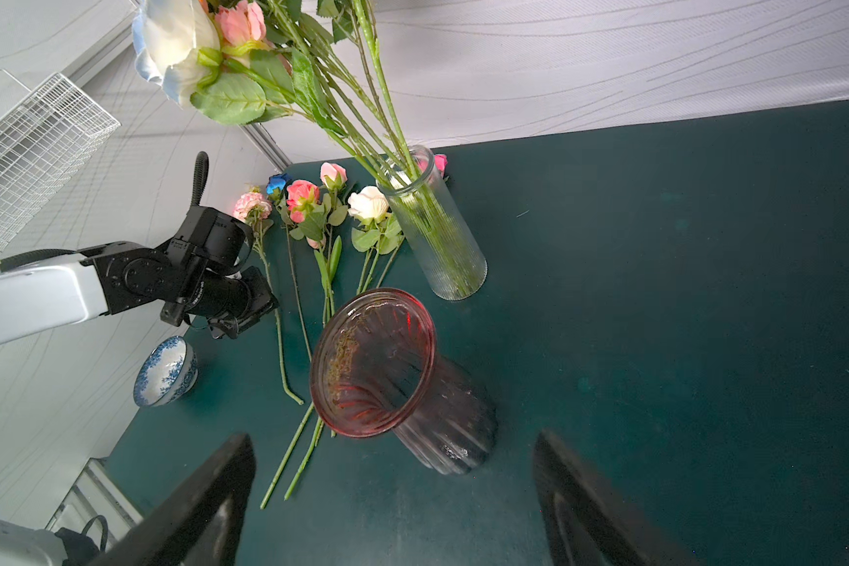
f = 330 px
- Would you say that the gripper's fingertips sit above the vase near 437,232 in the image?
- No.
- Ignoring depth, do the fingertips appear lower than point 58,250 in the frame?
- Yes.
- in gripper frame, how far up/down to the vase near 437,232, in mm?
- It's 62 mm down.
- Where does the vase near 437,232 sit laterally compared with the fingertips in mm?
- 60 mm to the right, approximately.
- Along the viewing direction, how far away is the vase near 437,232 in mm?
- The vase near 437,232 sits about 409 mm away.
